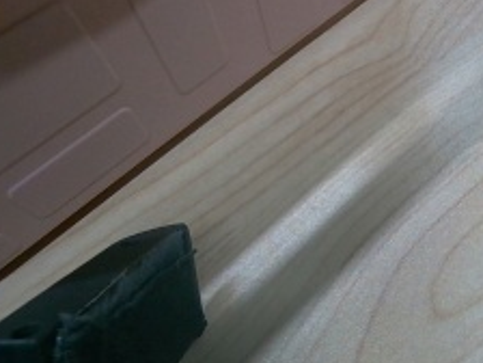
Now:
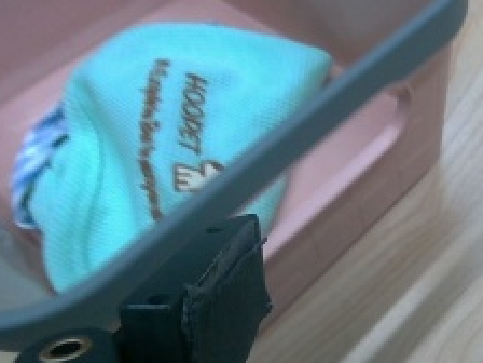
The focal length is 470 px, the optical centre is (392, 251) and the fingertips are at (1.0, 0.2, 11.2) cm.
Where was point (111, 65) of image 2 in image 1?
out of view
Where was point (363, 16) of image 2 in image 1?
out of view
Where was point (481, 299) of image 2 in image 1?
[474, 182]
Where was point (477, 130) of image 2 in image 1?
out of view
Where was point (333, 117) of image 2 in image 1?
out of view
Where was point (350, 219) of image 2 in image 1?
[245, 31]
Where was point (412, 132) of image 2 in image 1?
out of view
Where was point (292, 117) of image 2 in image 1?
out of view
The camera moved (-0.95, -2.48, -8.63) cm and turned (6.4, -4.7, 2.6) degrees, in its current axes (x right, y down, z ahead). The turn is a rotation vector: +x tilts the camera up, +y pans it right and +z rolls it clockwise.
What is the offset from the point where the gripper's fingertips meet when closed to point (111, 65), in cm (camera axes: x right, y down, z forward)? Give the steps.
Same point in image 1: out of view, so can't triangulate
Estimated depth ≈ 22.0 cm
Right of the camera ≈ -13.3 cm
Down from the camera ≈ -8.8 cm
Offset = (right, down, depth) - fingertips = (-13.3, -8.8, 22.0) - (1.0, 0.2, 11.2) = (-14.3, -9.0, 10.8) cm
Is that point where the fingertips would close? no
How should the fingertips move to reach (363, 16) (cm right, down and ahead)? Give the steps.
Same point in image 1: out of view, so can't triangulate
Estimated depth ≈ 22.5 cm
Right of the camera = (x - centre x) × depth / focal length = (363 - 392) × 22.5 / 470 = -1.4 cm
Down from the camera = (y - centre y) × depth / focal length = (16 - 251) × 22.5 / 470 = -11.2 cm
Offset = (right, down, depth) - fingertips = (-1.4, -11.2, 22.5) - (1.0, 0.2, 11.2) = (-2.4, -11.4, 11.3) cm
Is that point where the fingertips would close? no
